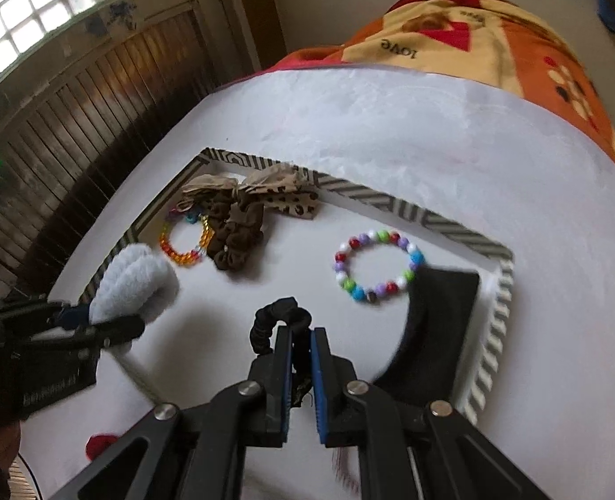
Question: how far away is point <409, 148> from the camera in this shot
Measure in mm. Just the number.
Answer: 264

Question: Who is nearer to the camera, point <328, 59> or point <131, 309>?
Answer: point <131, 309>

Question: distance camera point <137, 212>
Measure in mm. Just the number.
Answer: 297

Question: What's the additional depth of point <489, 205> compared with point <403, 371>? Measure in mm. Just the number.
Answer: 82

